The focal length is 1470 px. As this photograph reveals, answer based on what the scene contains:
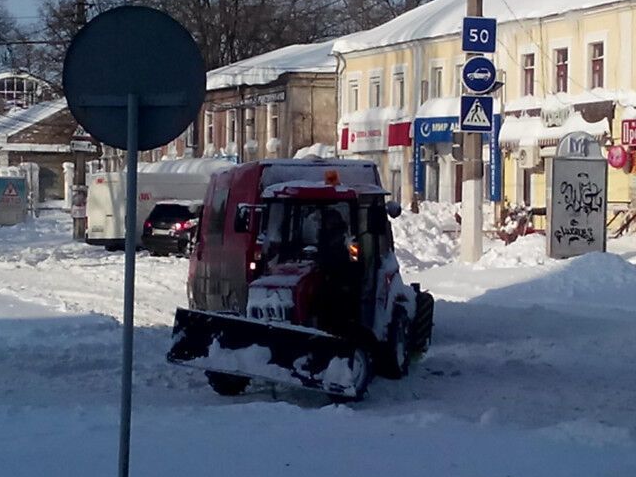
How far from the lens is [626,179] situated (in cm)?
4091

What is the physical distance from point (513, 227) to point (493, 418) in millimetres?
27966

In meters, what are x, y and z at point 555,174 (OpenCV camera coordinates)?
(4.97, -1.34, 30.76)

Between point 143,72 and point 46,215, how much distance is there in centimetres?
6503

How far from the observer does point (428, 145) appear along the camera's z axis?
4994 centimetres

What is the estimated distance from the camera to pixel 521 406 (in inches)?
488

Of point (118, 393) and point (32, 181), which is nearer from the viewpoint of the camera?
point (118, 393)

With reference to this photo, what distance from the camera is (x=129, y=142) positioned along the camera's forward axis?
7009mm

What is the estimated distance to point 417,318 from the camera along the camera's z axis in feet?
50.4

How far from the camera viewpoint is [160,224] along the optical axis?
3807cm

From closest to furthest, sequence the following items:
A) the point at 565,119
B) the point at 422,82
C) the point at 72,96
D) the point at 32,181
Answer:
the point at 72,96 < the point at 565,119 < the point at 422,82 < the point at 32,181

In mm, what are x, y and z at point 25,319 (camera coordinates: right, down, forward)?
(-3823, 1059, 19172)

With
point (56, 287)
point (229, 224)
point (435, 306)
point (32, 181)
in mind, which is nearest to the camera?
point (229, 224)

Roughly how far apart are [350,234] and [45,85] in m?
65.2

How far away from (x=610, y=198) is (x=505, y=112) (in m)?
6.25

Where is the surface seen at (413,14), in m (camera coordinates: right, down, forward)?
(3.61, -8.47, 55.65)

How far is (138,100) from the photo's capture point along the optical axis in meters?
7.08

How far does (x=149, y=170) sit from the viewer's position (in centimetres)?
5105

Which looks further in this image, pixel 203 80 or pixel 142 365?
pixel 142 365

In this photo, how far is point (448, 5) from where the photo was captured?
5387 centimetres

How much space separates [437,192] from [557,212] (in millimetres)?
20142

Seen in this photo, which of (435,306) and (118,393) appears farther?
(435,306)

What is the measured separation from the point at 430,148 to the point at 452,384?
119 feet
